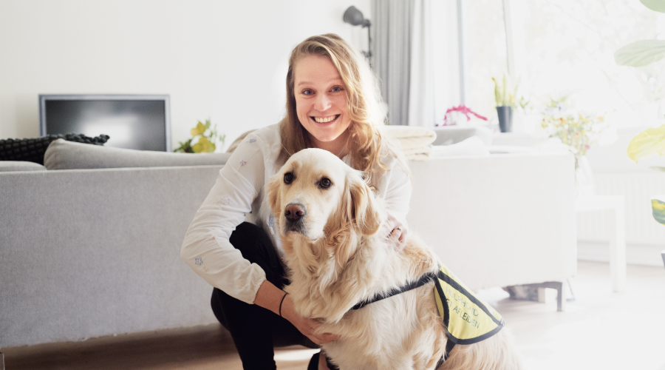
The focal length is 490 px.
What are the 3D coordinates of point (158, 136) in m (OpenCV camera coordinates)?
(-2.11, -0.59, 5.99)

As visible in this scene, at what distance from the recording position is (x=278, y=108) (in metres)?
6.53

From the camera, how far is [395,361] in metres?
1.23

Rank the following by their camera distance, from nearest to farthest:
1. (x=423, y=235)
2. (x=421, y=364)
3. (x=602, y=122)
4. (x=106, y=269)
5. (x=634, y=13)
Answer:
(x=421, y=364)
(x=106, y=269)
(x=423, y=235)
(x=602, y=122)
(x=634, y=13)

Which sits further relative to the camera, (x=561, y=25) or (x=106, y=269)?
(x=561, y=25)

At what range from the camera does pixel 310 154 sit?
48.9 inches

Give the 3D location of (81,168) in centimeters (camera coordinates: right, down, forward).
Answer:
(-104, -7, 204)

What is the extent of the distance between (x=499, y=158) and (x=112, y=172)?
1.90m

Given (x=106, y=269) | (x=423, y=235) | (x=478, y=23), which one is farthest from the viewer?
(x=478, y=23)

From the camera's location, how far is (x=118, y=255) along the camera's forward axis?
6.66ft

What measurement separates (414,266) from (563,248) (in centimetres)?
187

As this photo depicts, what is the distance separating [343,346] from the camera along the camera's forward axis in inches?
50.2

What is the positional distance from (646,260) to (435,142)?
204cm

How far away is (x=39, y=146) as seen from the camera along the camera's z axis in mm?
2387

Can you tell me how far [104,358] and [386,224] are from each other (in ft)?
5.39

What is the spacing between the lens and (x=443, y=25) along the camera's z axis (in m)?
6.34

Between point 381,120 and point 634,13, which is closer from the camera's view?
point 381,120

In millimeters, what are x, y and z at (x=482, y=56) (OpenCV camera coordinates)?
(1865, -1590, 6117)

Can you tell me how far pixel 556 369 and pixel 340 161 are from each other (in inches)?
54.2

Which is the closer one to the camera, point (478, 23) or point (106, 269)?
point (106, 269)

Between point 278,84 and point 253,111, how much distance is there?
0.49 meters

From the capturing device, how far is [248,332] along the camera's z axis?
4.89ft

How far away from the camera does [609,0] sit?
15.1 feet
